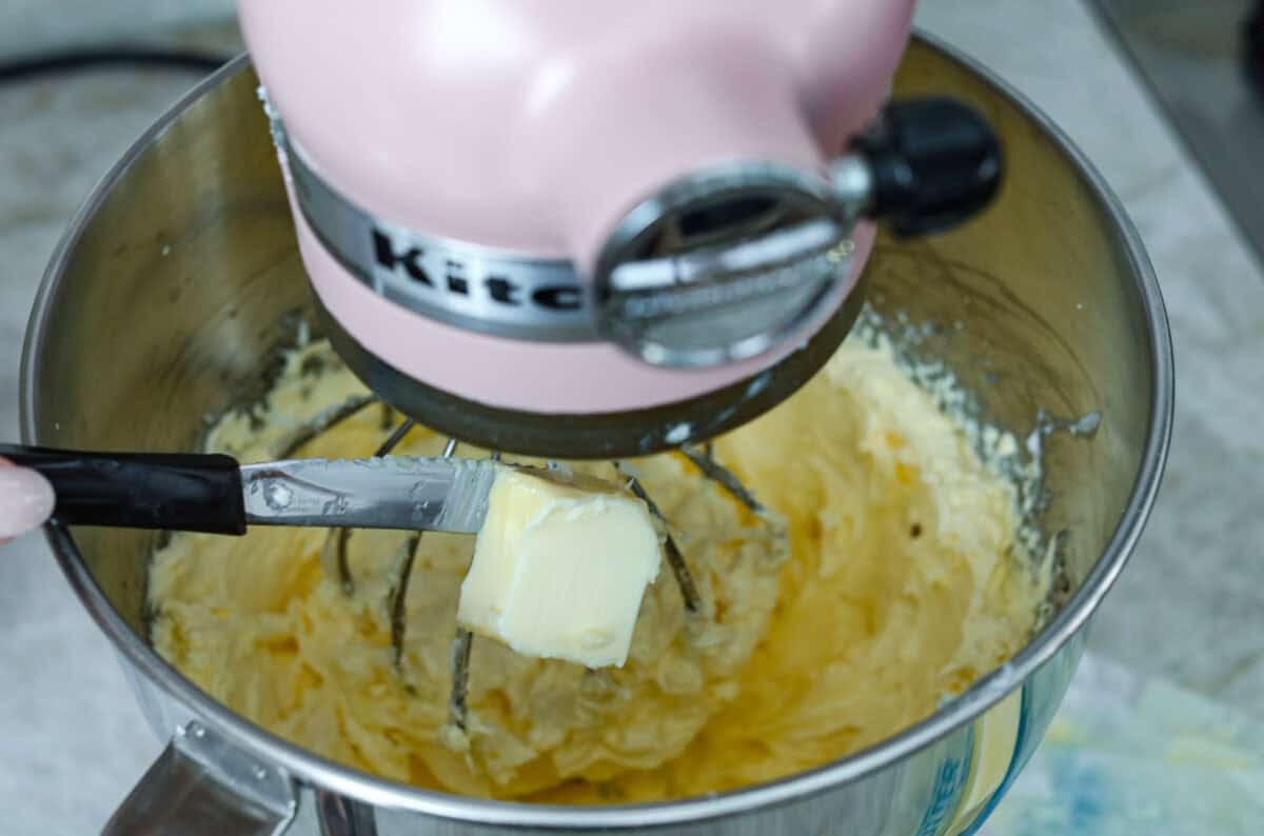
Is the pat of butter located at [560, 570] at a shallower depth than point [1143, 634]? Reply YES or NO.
YES
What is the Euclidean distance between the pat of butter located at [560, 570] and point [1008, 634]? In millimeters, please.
131 millimeters
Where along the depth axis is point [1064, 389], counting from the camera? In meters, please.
0.494 meters
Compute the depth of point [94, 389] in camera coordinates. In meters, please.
0.463 meters
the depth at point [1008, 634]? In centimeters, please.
50.2 centimeters
